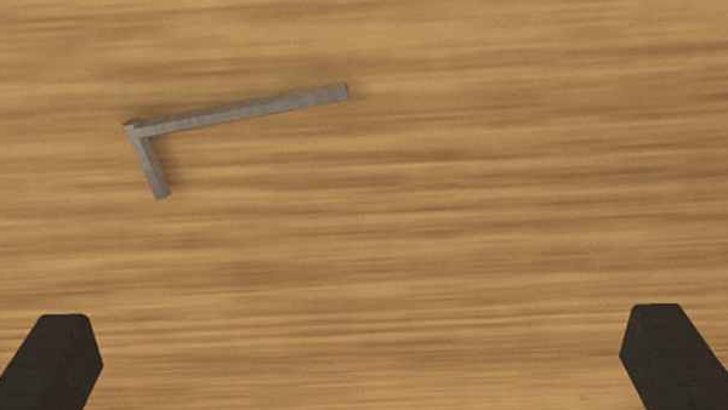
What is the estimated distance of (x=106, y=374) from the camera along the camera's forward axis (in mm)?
138

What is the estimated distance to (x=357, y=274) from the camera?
0.401 feet

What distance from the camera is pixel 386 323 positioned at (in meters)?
0.13

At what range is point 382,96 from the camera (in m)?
0.10

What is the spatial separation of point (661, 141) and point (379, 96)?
0.05 m

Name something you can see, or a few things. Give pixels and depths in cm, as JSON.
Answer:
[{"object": "hex key", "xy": [219, 117], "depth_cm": 10.2}]

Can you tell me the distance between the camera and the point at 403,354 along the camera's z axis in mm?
134

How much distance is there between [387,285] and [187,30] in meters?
0.06

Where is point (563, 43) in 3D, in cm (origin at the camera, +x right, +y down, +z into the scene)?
(3.2, -2.6, 9.7)

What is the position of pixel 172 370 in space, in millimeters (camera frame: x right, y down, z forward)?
(-43, 37, 137)

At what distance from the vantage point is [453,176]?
0.11 metres

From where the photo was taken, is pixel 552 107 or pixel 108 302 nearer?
pixel 552 107

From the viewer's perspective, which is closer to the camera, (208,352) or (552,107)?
(552,107)

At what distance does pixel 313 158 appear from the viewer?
10.9 cm

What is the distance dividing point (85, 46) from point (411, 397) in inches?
3.87

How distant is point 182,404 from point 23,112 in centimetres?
7.5

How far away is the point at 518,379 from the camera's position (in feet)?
0.45
